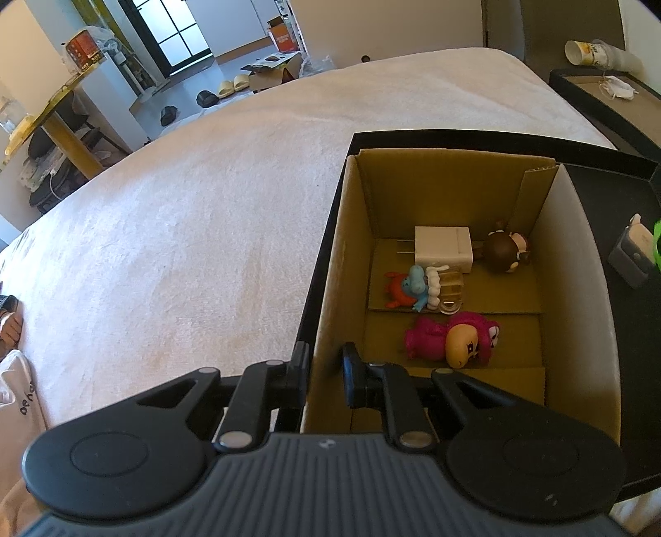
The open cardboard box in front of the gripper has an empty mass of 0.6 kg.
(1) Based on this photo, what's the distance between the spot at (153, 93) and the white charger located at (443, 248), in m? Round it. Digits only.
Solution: 3.23
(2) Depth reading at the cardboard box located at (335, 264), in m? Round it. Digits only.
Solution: 0.16
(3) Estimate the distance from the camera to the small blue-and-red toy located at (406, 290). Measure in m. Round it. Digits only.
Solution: 0.21
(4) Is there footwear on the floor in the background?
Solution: Yes, there is footwear on the floor in the background.
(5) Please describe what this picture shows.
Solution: The picture shows a black gripper in front of an open cardboard box holding a white plug-like block and several small colourful toy figures, beside a large surface covered in pale fabric, with footwear on the floor in the background.
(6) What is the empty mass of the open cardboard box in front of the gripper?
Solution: The empty mass of the open cardboard box is 0.6 kg.
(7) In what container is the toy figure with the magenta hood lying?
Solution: In the open cardboard box.
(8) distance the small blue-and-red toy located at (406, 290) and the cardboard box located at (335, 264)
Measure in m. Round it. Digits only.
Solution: 0.08
